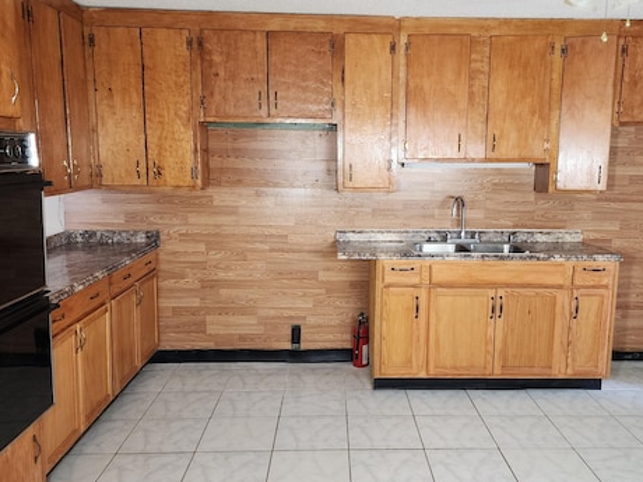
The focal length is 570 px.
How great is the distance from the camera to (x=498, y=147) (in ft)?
12.2

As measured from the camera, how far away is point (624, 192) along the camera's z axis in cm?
402

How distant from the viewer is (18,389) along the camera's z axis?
2216 millimetres

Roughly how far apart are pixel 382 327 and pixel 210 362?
1368 mm

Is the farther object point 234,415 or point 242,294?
point 242,294

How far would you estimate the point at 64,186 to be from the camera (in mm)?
3290

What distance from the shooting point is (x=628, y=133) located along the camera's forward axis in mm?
3928

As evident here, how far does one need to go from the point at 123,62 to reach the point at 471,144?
7.40 feet

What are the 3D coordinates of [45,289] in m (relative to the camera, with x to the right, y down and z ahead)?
(-1.12, 0.20, 2.41)

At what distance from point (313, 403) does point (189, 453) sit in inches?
33.0

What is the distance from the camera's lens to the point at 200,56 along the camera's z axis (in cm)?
366

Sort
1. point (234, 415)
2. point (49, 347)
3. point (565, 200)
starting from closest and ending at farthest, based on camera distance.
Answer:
point (49, 347)
point (234, 415)
point (565, 200)

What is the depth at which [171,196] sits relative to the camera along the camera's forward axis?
409 cm

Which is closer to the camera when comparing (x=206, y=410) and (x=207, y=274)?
(x=206, y=410)

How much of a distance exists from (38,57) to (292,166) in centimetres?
166

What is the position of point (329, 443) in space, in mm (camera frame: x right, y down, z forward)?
(42, 1057, 3002)

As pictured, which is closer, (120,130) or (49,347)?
(49,347)

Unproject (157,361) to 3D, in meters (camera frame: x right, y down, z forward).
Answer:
(-1.17, 0.86, 4.21)

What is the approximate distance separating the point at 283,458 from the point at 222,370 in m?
1.28

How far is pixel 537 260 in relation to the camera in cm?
348

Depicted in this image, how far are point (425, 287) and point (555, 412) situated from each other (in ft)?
3.47

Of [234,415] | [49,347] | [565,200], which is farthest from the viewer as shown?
[565,200]

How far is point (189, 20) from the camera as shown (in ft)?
11.9
